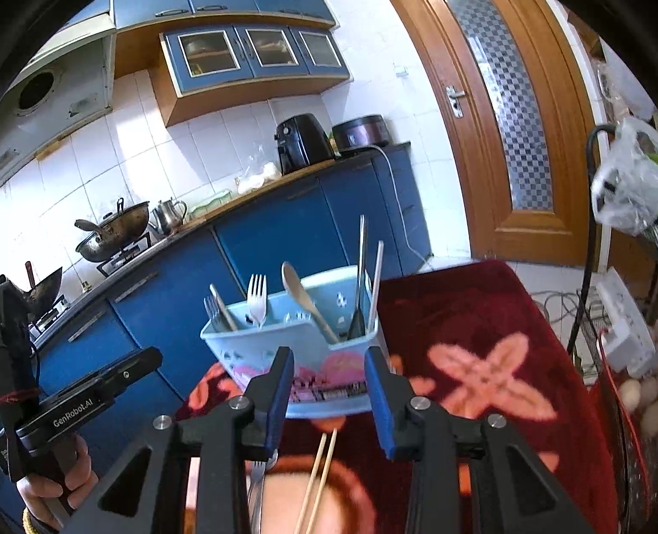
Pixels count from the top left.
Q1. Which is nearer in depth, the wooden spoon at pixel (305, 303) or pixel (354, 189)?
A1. The wooden spoon at pixel (305, 303).

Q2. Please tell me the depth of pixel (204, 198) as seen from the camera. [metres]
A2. 1.165 m.

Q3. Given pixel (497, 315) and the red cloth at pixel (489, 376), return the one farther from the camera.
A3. Pixel (497, 315).

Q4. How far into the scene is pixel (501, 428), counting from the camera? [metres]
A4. 0.057 m.

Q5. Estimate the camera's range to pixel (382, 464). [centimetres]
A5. 19.1 cm.

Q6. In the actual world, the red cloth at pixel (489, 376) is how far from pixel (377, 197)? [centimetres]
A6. 112.6 cm.

